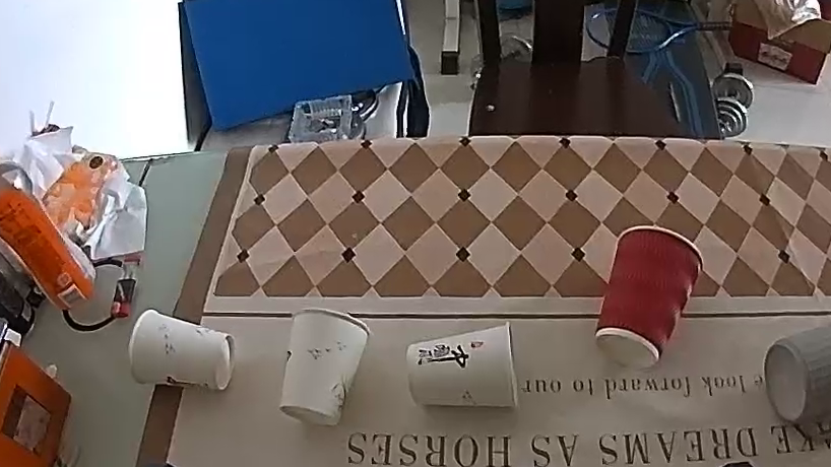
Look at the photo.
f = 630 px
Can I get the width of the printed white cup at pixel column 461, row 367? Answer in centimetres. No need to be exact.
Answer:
Somewhere near 6 centimetres.
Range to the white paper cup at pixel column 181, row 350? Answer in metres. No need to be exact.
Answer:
Close to 0.55 metres.
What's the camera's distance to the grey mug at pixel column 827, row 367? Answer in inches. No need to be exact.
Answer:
That's 19 inches.
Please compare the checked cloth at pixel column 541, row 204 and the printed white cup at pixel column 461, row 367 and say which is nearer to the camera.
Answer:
I'd say the printed white cup.
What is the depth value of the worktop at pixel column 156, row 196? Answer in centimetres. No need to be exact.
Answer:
75 centimetres or so.
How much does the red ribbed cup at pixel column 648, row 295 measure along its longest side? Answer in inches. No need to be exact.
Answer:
Roughly 5 inches.
